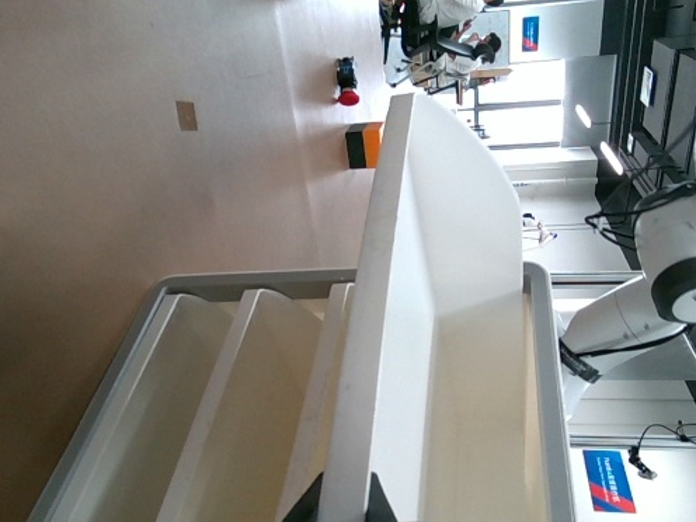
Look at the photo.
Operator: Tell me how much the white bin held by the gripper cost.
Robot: I can't tell its price from a photo.
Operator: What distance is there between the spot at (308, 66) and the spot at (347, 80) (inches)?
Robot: 6.4 inches
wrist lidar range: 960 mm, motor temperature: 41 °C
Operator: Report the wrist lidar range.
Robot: 960 mm.
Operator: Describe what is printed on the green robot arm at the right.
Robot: The robot arm is white, not green.
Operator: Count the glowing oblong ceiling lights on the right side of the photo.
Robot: Two lights.
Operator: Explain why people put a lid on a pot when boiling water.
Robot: A lid traps heat and steam, so the water boils faster and uses less energy.
